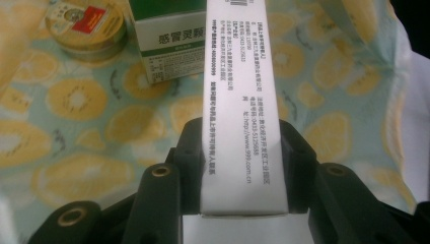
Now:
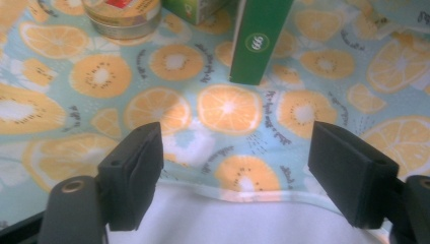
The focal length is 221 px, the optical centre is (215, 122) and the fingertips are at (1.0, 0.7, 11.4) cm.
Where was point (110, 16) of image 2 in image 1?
[78, 44]
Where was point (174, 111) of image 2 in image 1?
[151, 125]
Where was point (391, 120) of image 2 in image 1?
[326, 115]
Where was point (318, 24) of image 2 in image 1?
[275, 24]
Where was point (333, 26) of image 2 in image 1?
[287, 25]
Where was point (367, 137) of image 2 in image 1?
[310, 130]
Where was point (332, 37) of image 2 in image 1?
[287, 33]
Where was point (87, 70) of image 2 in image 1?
[63, 94]
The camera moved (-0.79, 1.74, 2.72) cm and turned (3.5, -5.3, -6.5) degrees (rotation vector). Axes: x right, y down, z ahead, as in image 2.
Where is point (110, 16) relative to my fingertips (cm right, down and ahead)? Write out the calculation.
Match in image 1: (78, 44)
Lens distortion: small
Corrected for the turn = (78, 44) rotated by (-3.5, 5.3, 6.5) degrees = (115, 49)
Parallax in y = 49 - 16 = 33 px
Pixels from centre = 49 - 122 = -73 px
Depth = (focal length * move down - pixels from centre * move ahead) / parallax = (221 * 1.74 - (-73) * 2.72) / 33 = (384.54 - (-198.56)) / 33 = 583.1 / 33 = 17.7 cm
Right of the camera = (x - centre x) * depth / focal length = (110 - 215) * 17.7 / 221 = -8.4 cm
Down from the camera = (y - centre y) * depth / focal length = (16 - 122) * 17.7 / 221 = -8.5 cm
From the fingertips = (right, down, depth) - fingertips = (-8.4, -8.5, 17.7) - (1.0, 0.7, 11.4) = (-9.4, -9.2, 6.3) cm
If I closed now, would that point be between the fingertips? no
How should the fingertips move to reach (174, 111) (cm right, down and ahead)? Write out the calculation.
Match in image 1: (151, 125)
Lens distortion: small
Corrected for the turn = (151, 125) rotated by (-3.5, 5.3, 6.5) degrees = (172, 132)
Parallax in y = 132 - 111 = 21 px
Pixels from centre = 132 - 122 = 10 px
Depth = (focal length * move down - pixels from centre * move ahead) / parallax = (221 * 1.74 - 10 * 2.72) / 21 = (384.54 - 27.2) / 21 = 357.34 / 21 = 17.0 cm
Right of the camera = (x - centre x) * depth / focal length = (174 - 215) * 17.0 / 221 = -3.2 cm
Down from the camera = (y - centre y) * depth / focal length = (111 - 122) * 17.0 / 221 = -0.8 cm
From the fingertips = (right, down, depth) - fingertips = (-3.2, -0.8, 17.0) - (1.0, 0.7, 11.4) = (-4.2, -1.5, 5.6) cm
If I closed now, would that point be between the fingertips? no
